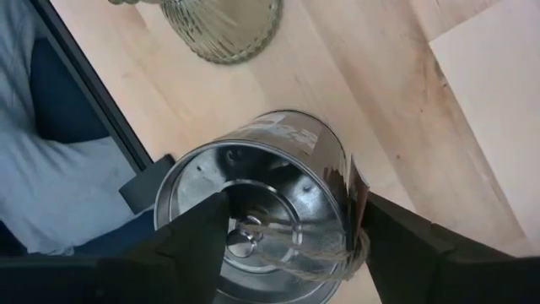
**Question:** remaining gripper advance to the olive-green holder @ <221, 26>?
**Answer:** About 9.5 centimeters.

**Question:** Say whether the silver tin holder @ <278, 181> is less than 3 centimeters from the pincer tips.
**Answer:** Yes.

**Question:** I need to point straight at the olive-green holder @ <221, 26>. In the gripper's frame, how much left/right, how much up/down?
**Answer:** Left by 4.0 centimeters, up by 7.0 centimeters.

